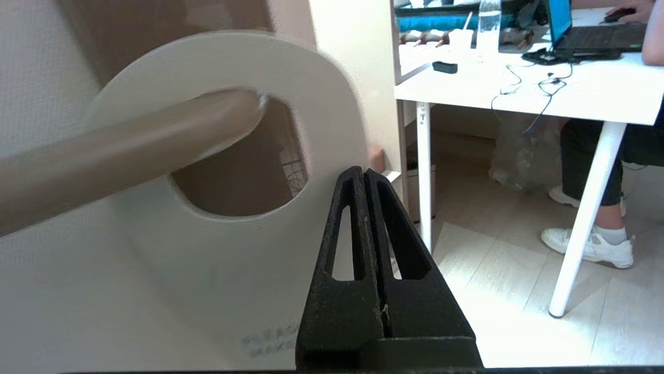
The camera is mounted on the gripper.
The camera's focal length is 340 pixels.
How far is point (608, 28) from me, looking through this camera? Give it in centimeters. Depth: 108.1 centimeters.
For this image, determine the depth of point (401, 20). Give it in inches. Maybe 53.3 inches.
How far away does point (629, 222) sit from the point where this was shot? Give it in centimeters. 139.6 centimeters from the camera.
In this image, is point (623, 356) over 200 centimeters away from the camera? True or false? False
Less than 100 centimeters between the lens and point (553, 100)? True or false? True
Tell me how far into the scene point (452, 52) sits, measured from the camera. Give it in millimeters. Depth: 1180 millimeters.
